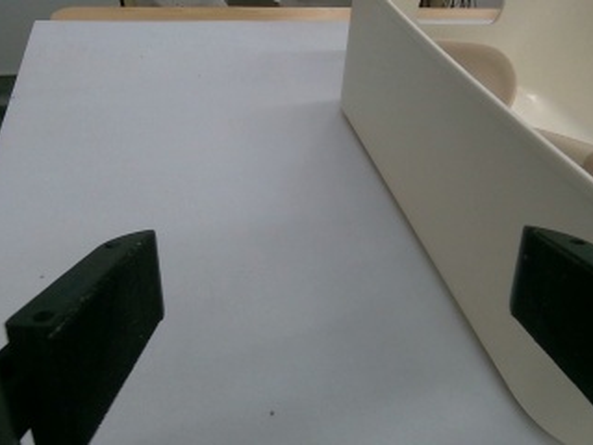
[request] whats closer to the camera pixel <73, 203> or pixel <88, 381>
[reply] pixel <88, 381>
[request] In three-dimensional space, how far apart are pixel <45, 38> and pixel <39, 75> (centimetres)?
[reply] around 6.2 cm
[request] What is the distance between the camera and pixel <65, 186> (centimetres)?
[reply] around 21.6 cm
[request] How far does the camera sit from pixel <39, 75> (centimetres)?
[reply] around 28.7 cm
[request] From this vantage point, how far off is pixel <110, 93> (centimetres)?
[reply] around 28.1 cm
[request] I'd like the distance from the camera to pixel <45, 38>. Use centimetres.
[reply] around 32.5 cm
[request] distance camera pixel <575, 39>
Use centimetres.
[reply] around 29.9 cm
